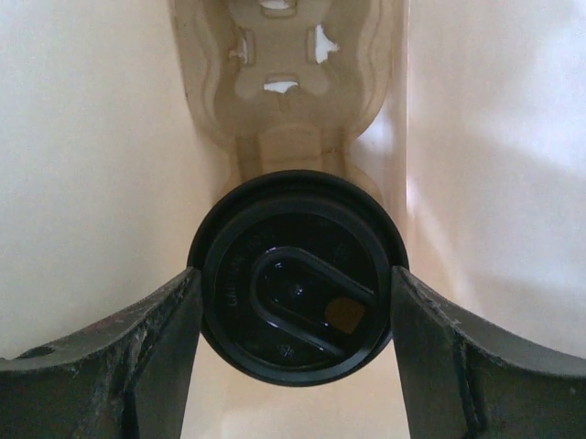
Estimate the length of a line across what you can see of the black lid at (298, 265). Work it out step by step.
Real size ≈ 8.0 cm
Edge pixels: (279, 172), (323, 382)
Size in the image = sqrt((323 - 279)^2 + (382 - 172)^2) = 215 px
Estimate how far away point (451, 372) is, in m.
0.089
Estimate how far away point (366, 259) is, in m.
0.137
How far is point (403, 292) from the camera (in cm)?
12.9
